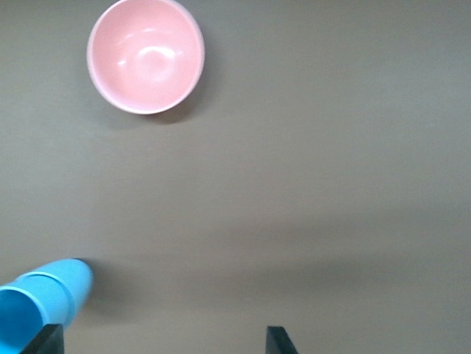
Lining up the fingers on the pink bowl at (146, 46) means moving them 2in to the left and 9in up.
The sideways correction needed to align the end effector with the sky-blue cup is 5in to the left.
